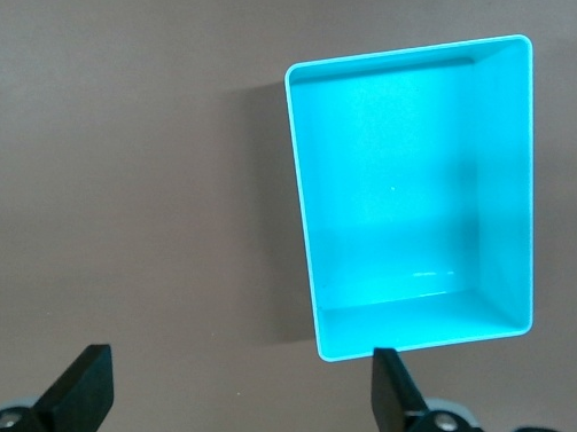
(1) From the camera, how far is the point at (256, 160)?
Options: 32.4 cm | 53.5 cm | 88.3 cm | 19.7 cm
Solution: 53.5 cm
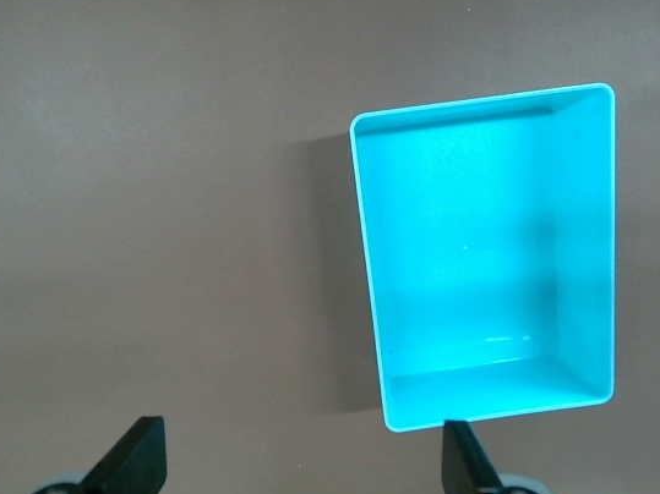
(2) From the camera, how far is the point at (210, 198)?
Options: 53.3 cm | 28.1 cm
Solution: 53.3 cm
